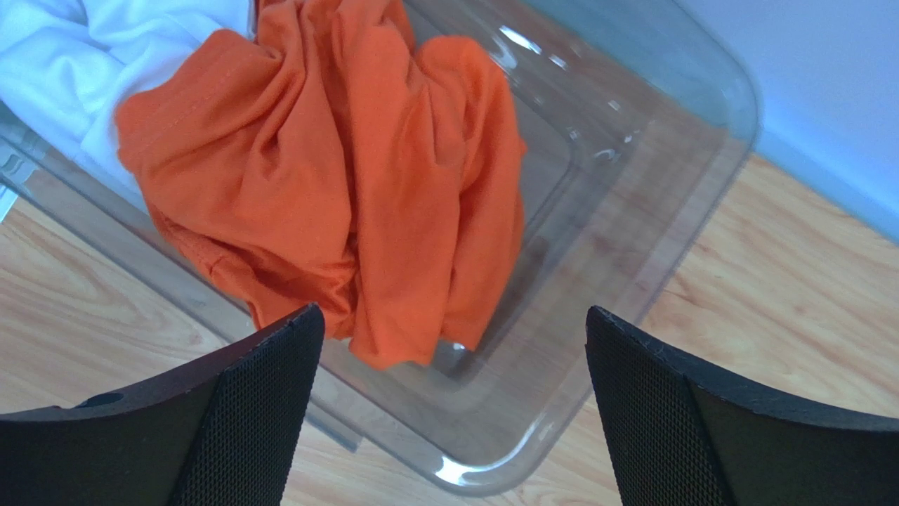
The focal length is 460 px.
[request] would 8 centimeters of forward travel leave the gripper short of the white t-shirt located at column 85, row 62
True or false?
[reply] True
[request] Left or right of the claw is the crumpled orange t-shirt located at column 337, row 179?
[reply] left
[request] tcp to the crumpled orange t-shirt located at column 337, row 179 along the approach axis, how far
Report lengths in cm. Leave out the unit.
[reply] 11.2
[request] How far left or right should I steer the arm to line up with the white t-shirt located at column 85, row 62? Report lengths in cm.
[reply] left by 19.9
